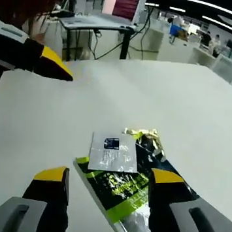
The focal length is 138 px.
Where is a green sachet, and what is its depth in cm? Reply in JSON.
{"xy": [117, 191], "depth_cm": 14.3}
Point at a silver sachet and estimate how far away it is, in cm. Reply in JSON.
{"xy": [113, 152], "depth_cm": 18.5}
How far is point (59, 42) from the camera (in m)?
1.521
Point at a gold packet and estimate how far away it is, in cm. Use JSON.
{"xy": [144, 134], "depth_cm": 22.2}
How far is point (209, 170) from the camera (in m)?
0.175
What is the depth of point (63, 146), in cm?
18.9
